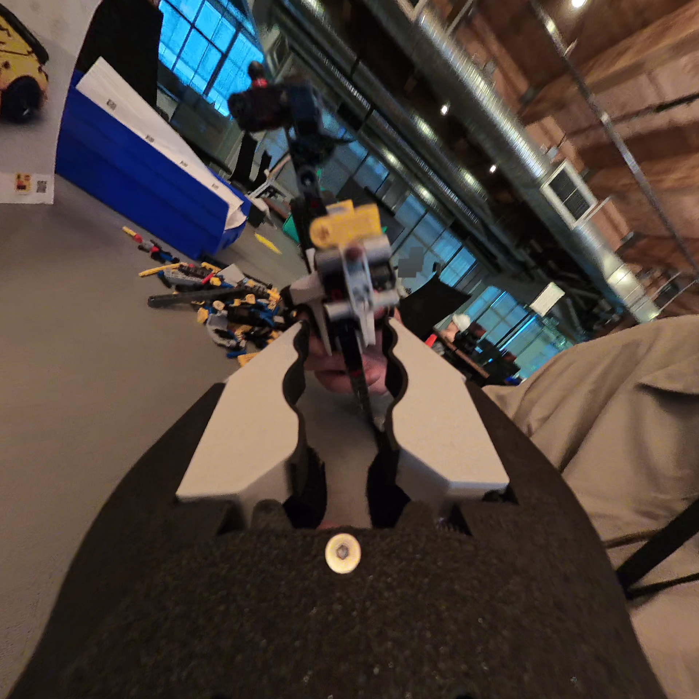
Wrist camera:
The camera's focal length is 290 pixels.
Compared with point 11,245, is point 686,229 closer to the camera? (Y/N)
N
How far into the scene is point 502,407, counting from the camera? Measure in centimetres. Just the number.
44
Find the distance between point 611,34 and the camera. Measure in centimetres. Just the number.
244
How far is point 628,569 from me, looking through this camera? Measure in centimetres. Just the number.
24
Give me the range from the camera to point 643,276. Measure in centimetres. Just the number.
406
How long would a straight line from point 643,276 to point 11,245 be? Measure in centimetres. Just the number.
585
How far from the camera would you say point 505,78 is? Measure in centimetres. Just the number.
337
